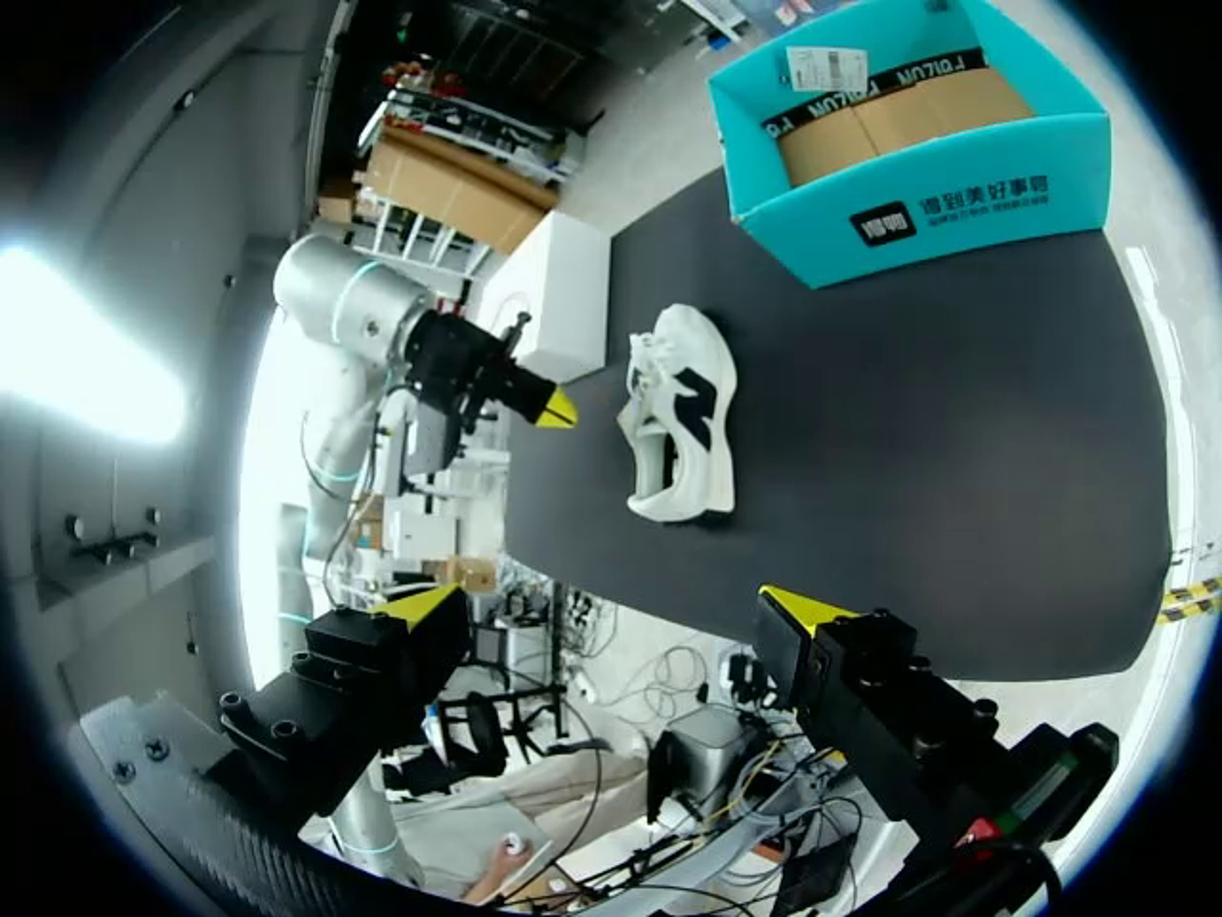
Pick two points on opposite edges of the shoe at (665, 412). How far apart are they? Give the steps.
Actual size ≈ 13.4 cm
Edge pixels: (619, 412), (728, 414)
Size in pixels = √((728 - 619)² + (414 - 412)²) = 109 px
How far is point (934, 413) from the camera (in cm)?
28.8
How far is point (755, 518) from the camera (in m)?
0.443
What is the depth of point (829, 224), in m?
0.288
